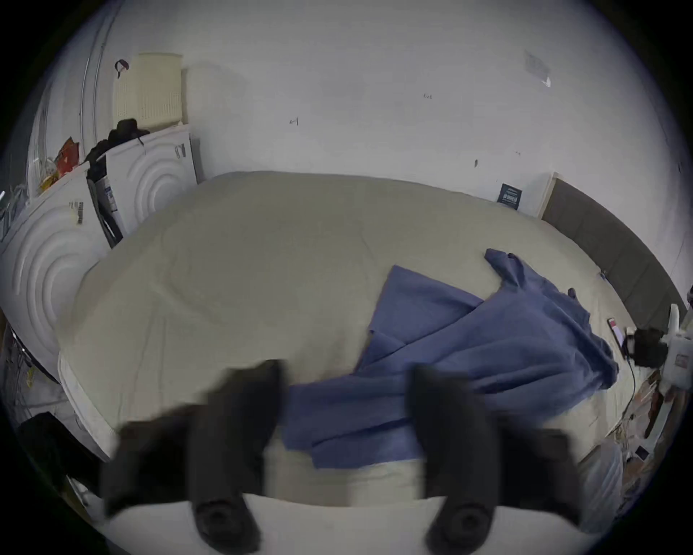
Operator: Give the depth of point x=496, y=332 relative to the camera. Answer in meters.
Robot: 0.246 m.
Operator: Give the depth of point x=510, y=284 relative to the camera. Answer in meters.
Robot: 0.333 m.
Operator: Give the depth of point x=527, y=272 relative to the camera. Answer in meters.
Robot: 0.335 m.
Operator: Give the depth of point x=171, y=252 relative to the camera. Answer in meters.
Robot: 0.368 m.
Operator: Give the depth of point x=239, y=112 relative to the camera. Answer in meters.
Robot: 0.749 m.
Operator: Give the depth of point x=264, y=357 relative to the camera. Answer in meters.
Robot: 0.223 m.
